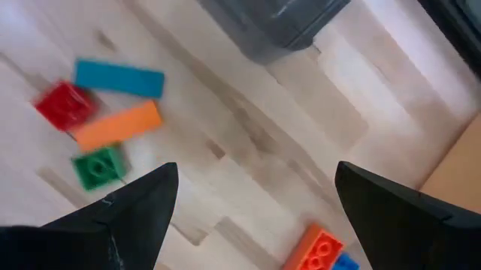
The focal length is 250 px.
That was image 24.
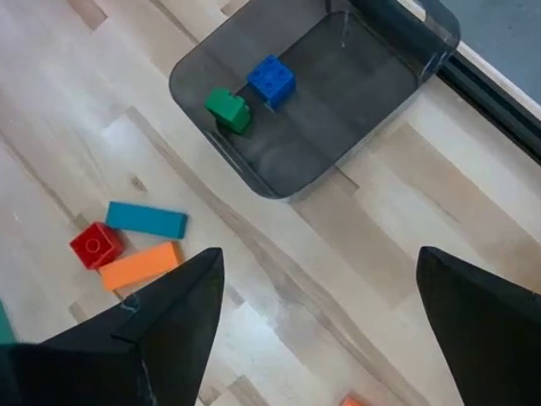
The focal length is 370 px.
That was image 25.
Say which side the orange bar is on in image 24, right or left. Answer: Left.
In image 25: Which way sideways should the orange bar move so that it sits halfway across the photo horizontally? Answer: Right.
